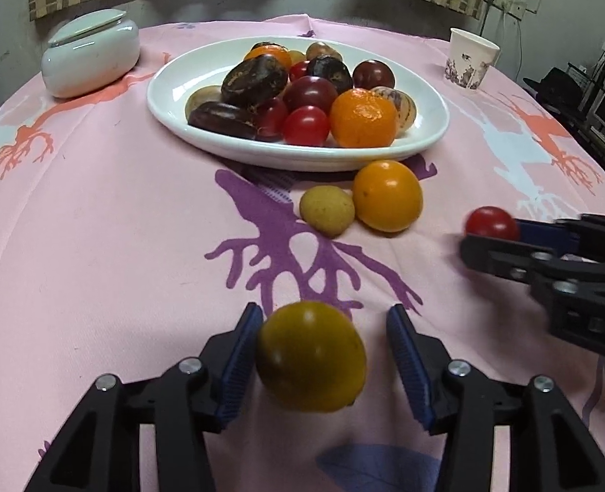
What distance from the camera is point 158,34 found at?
1.162ft

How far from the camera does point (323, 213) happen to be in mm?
143

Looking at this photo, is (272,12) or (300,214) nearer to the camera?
(300,214)

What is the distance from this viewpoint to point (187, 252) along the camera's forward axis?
143 millimetres

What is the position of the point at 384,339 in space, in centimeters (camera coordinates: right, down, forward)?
(3.6, 4.2, 12.5)

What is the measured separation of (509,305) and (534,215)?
0.352 feet

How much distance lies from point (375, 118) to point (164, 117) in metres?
0.130

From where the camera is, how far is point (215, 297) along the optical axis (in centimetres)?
13.1

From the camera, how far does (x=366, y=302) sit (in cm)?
13.4

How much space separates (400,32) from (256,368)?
44.44 inches

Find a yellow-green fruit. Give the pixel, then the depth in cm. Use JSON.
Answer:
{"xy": [310, 356], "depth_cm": 9.3}

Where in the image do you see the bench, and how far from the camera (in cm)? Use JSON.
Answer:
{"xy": [95, 226], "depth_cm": 14.3}

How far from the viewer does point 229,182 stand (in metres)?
0.159

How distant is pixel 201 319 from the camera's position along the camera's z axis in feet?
0.406

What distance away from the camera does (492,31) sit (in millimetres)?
770

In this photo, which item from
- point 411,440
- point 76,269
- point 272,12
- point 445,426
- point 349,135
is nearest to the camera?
point 445,426

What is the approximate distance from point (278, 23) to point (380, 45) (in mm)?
194

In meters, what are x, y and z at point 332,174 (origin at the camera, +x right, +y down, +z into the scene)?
(0.019, -0.045, 0.186)

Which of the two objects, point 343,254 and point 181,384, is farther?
point 343,254
